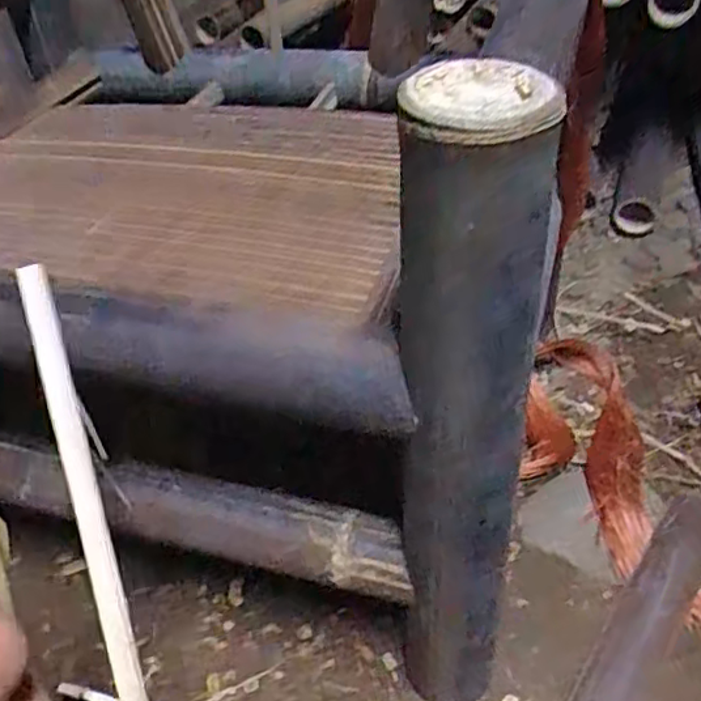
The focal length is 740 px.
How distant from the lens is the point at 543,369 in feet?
2.853

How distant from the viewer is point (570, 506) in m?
0.730

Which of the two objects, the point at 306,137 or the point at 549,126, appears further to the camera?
the point at 306,137

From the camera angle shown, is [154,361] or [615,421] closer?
[154,361]

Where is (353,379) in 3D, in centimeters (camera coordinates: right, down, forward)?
(0.2, 1.6, 41.0)

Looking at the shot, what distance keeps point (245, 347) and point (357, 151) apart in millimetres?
258

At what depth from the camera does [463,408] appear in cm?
38.7

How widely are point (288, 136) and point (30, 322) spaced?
12.20 inches

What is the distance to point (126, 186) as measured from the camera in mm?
596

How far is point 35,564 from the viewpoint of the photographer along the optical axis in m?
0.686

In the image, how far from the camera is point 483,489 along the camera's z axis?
430 millimetres

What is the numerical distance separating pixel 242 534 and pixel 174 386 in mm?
155

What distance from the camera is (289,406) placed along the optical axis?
1.385 ft

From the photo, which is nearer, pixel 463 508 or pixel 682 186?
pixel 463 508

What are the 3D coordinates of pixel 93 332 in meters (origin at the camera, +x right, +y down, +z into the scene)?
(-0.155, -0.011, 0.443)

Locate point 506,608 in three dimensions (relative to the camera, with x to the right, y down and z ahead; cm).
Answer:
(13.8, 22.9, 65.0)

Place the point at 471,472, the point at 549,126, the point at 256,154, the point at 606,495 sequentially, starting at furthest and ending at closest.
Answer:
the point at 606,495 > the point at 256,154 > the point at 471,472 > the point at 549,126

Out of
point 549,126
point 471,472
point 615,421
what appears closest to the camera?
point 549,126

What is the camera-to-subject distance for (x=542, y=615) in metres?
0.651

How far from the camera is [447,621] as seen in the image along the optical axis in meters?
0.507

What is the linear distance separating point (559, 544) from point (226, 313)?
43.2 cm

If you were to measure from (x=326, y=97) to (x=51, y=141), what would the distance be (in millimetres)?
274

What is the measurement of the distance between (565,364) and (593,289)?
16.6cm
